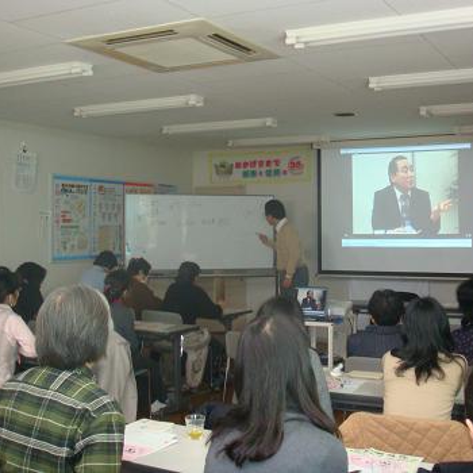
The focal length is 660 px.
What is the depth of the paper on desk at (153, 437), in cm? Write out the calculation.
Opposite edges: (122, 451), (177, 434)
Physical size ≈ 22.4 cm
Apparent size = √((177 − 122)² + (451 − 434)²) = 58 px
Depth = focal length × physical size / apparent size = 660 × 22.4 / 58 = 254.9 cm
